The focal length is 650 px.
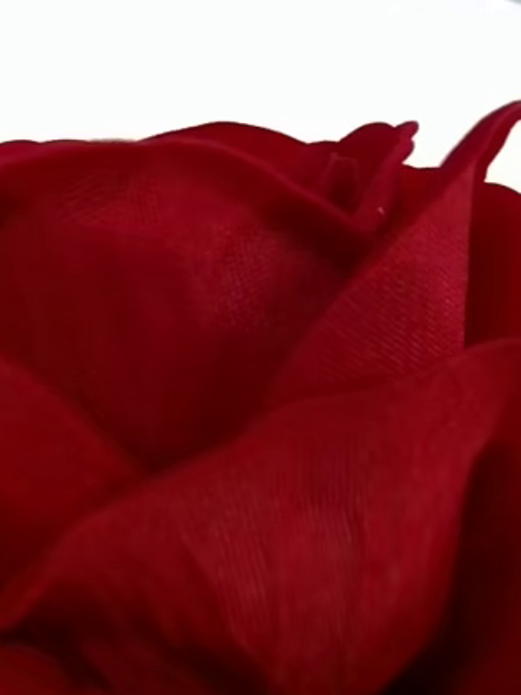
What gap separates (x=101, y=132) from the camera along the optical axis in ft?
0.905

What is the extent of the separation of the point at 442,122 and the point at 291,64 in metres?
0.082

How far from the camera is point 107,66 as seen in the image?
27.8cm

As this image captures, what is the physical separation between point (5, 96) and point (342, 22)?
0.163 metres

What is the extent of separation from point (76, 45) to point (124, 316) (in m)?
0.244

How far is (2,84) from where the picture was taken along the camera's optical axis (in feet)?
0.871

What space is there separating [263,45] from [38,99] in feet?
0.352

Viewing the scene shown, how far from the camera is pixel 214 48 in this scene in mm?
293

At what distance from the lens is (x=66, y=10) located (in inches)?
10.81

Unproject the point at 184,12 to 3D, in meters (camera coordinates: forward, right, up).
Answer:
(0.289, -0.035, 0.154)

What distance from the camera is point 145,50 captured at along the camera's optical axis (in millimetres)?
283

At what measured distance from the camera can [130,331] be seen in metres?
0.078

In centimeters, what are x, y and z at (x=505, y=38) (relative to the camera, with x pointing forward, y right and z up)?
(33.8, 12.8, 16.2)

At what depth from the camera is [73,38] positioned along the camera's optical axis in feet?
0.901

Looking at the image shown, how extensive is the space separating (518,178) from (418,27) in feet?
0.302

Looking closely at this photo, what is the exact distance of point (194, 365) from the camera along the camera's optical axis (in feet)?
0.260

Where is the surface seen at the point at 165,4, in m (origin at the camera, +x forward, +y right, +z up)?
(0.287, -0.043, 0.156)

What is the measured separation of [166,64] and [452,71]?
0.146 meters
